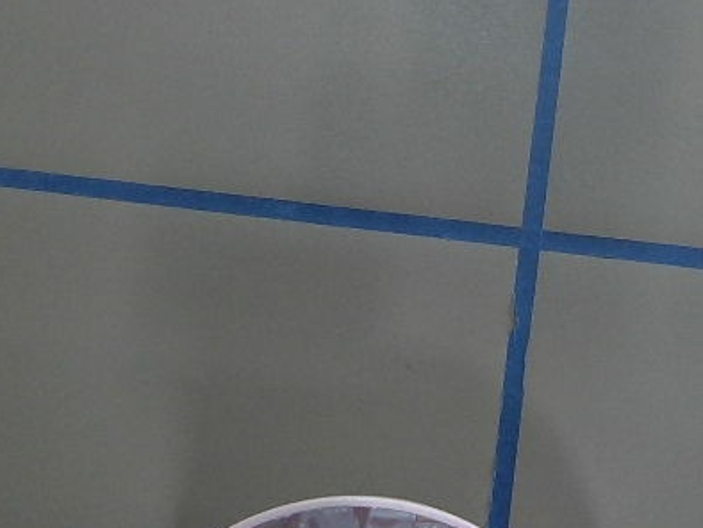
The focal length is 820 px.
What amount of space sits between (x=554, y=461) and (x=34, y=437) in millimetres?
254

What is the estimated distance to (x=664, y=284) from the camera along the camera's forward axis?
1.282ft

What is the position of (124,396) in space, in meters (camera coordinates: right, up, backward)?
(-0.112, -0.065, -0.415)

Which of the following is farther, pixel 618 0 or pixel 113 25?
pixel 113 25

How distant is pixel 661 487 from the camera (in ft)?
1.264

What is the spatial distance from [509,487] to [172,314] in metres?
0.184

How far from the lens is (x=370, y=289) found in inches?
15.96

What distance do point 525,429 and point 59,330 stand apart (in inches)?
9.22

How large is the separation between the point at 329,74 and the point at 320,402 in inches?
6.43

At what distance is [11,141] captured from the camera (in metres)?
0.429

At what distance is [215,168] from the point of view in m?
0.417

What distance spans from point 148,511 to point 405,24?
271 mm

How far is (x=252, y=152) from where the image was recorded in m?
0.416

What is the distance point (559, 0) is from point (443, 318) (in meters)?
0.169

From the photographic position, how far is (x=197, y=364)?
1.353 feet

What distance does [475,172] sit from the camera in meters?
0.403

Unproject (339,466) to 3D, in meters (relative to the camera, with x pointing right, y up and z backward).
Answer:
(-0.005, -0.097, -0.401)

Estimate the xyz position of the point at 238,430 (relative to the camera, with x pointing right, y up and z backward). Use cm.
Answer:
(-5.5, -8.1, -40.8)

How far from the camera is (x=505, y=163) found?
1.319ft

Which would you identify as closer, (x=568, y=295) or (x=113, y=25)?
(x=568, y=295)
